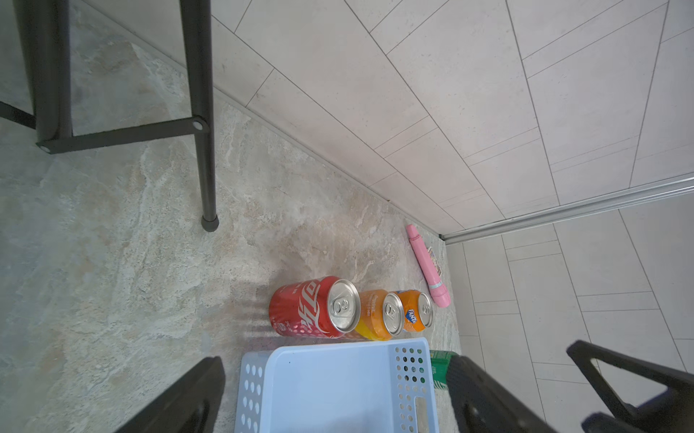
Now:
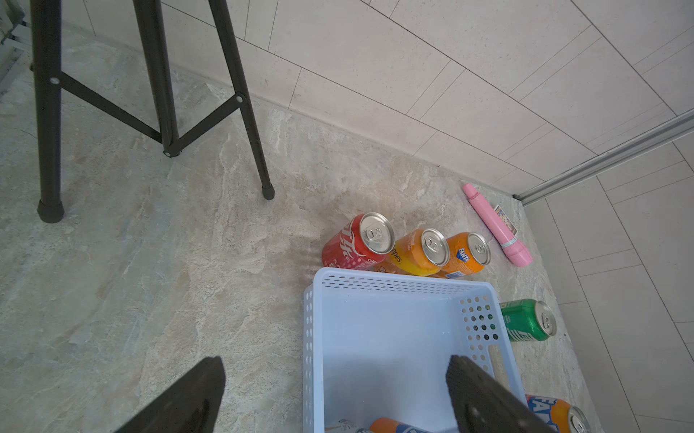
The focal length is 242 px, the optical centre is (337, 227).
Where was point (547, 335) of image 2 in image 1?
hidden
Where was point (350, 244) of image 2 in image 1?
[313, 316]
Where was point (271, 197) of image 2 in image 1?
[213, 228]
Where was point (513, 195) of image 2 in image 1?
[439, 235]
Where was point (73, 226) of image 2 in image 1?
out of view
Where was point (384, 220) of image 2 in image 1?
[353, 288]
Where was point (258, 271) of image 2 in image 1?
[183, 335]
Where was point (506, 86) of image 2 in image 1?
[464, 151]
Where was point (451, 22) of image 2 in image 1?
[440, 83]
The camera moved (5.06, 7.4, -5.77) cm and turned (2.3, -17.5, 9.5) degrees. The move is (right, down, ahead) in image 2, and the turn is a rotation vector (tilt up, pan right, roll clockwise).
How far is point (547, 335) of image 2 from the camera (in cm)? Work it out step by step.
In image 1: hidden, so can't triangulate
Depth by eye: about 38.6 cm
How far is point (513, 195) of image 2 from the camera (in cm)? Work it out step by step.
In image 1: (439, 235)
Lens distortion: small
With the camera's turn undone = (439, 235) rotated by (-2.3, 17.5, -9.5) degrees = (543, 220)
Disparity in x = 543 - 513 = 30 px
Pixels from centre = 543 - 337 = 206 px
Depth = (focal length * move right - pixels from centre * move ahead) / disparity = (242 * 5.06 - 206 * (-5.77)) / 30 = (1224.52 - (-1188.62)) / 30 = 2413.14 / 30 = 80.4 cm
